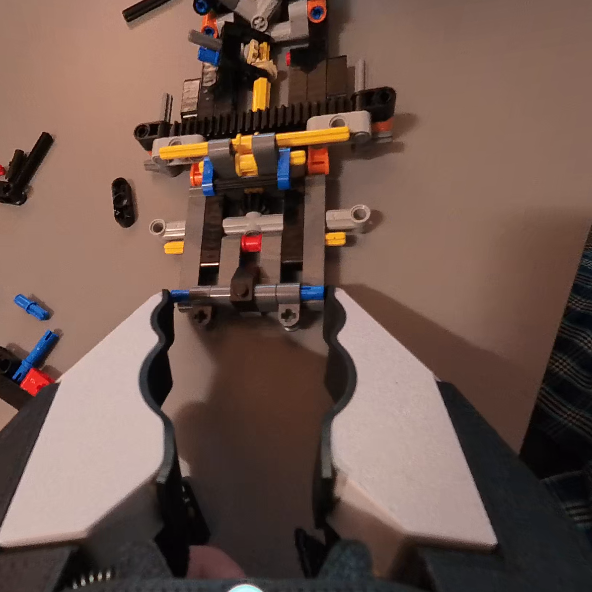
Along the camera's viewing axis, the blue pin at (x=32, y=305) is 16 centimetres out.
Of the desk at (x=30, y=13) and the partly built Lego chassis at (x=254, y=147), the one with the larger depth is the desk.
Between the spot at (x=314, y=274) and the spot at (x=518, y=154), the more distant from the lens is the spot at (x=518, y=154).
